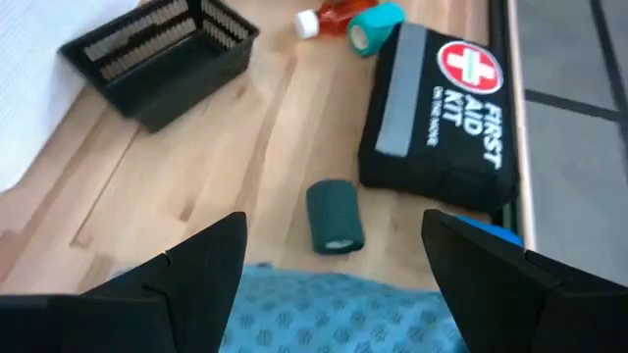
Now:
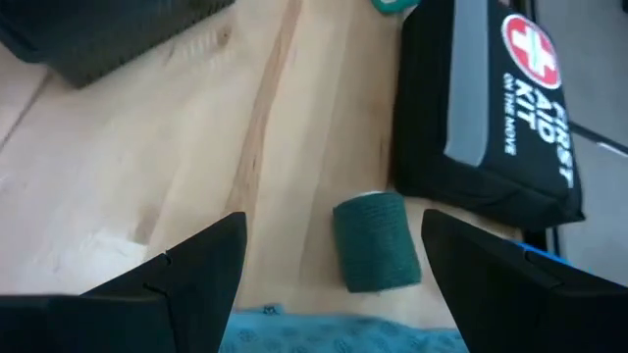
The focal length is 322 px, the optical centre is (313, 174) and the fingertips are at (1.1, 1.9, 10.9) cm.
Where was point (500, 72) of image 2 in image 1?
[431, 86]
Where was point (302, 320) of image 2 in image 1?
[284, 271]
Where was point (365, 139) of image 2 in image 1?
[341, 151]
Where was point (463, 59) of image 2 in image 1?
[399, 81]
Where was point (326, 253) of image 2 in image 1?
[306, 230]
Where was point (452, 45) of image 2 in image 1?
[392, 72]
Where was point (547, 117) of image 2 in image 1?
[475, 115]
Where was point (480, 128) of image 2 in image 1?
[406, 129]
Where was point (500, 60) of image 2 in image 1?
[433, 77]
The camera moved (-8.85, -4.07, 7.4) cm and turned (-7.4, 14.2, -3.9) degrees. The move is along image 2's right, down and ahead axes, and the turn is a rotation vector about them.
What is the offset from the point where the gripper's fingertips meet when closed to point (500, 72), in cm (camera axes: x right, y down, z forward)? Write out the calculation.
Same point in image 1: (431, 86)
Lens distortion: small
With the camera's turn undone = (431, 86) rotated by (7.4, -14.2, 3.9) degrees = (356, 52)
Disparity in x = 356 - 500 = -144 px
Pixels from centre = 356 - 313 = 43 px
Depth = (focal length * move right - pixels from centre * move ahead) / disparity = (322 * (-8.85) - 43 * 7.4) / (-144) = (-2849.7 - 318.2) / (-144) = -3167.9 / (-144) = 22.0 cm
Right of the camera: about 13.0 cm
Down from the camera: about -7.1 cm
From the fingertips = (right, down, depth) - fingertips = (13.0, -7.1, 22.0) - (1.1, 1.9, 10.9) = (11.9, -9.0, 11.1) cm
Would the fingertips close on that exact spot? no
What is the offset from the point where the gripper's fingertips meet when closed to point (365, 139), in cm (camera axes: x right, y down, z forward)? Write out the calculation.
Same point in image 1: (341, 151)
Lens distortion: small
With the camera's turn undone = (341, 151) rotated by (7.4, -14.2, 3.9) degrees = (263, 107)
Disparity in x = 263 - 365 = -102 px
Pixels from centre = 263 - 313 = -50 px
Depth = (focal length * move right - pixels from centre * move ahead) / disparity = (322 * (-8.85) - (-50) * 7.4) / (-102) = (-2849.7 - (-370)) / (-102) = -2479.7 / (-102) = 24.3 cm
Right of the camera = (x - centre x) * depth / focal length = (365 - 313) * 24.3 / 322 = 3.9 cm
Down from the camera = (y - centre y) * depth / focal length = (139 - 174) * 24.3 / 322 = -2.6 cm
From the fingertips = (right, down, depth) - fingertips = (3.9, -2.6, 24.3) - (1.1, 1.9, 10.9) = (2.8, -4.5, 13.4) cm
Would the fingertips close on that exact spot? no
